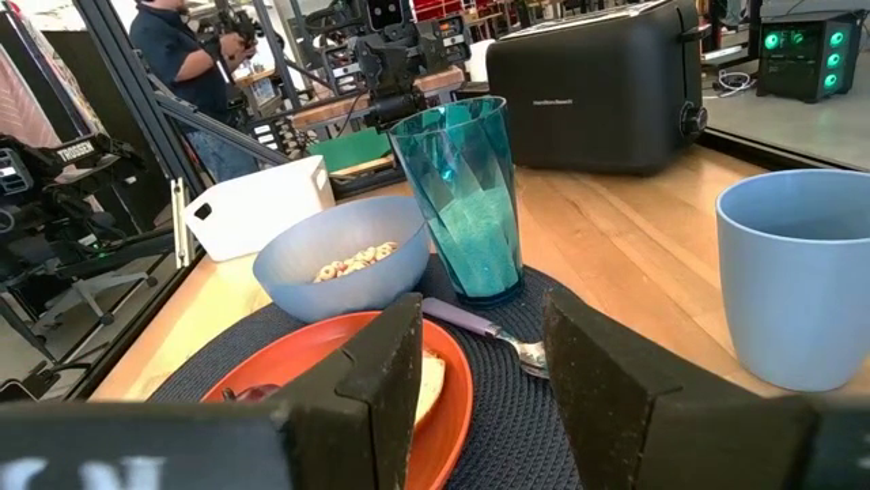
To be in line with the blue cup near <793, 215>, the fingertips should slide 180 mm to the right.
The metal spoon lies roughly 261 mm from the fingertips.
